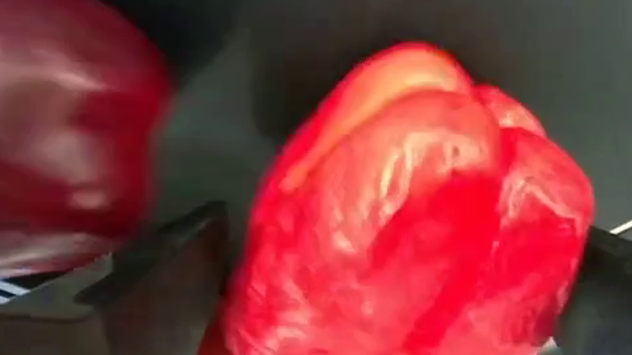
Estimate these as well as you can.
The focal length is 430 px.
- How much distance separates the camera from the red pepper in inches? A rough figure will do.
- 3 in
